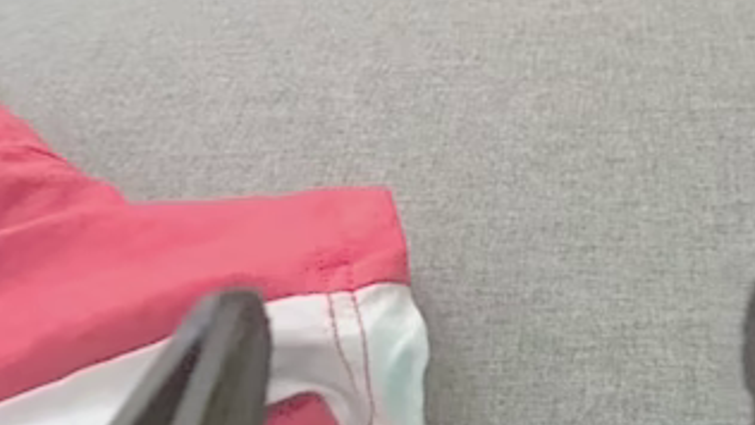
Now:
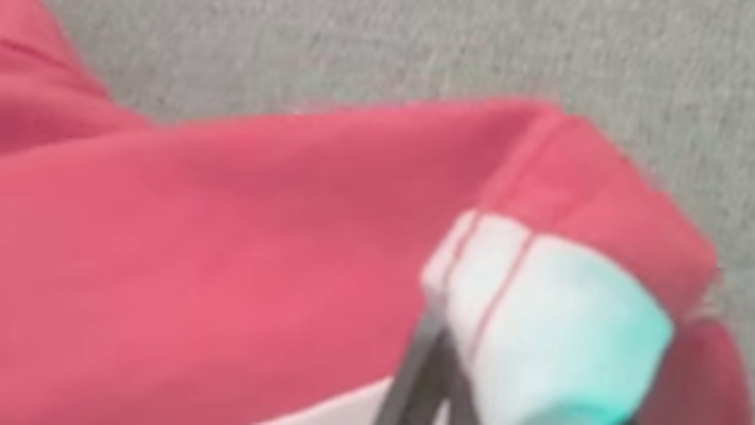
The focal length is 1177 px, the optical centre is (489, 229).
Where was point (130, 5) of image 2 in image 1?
[76, 159]
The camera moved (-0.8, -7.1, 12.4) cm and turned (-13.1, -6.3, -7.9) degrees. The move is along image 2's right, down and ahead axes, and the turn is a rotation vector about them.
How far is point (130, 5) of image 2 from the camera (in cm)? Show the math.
Match in image 1: (76, 159)
Lens distortion: small
Corrected for the turn = (76, 159) rotated by (13.1, 6.3, 7.9) degrees = (234, -162)
Shift in y = -162 - 5 = -167 px
Pixels from centre = -162 - 229 = -391 px
Depth = (focal length * move down - pixels from centre * move ahead) / shift = (1177 * (-7.1) - (-391) * 12.4) / (-167) = (-8356.7 - (-4848.4)) / (-167) = -3508.3 / (-167) = 21.0 cm
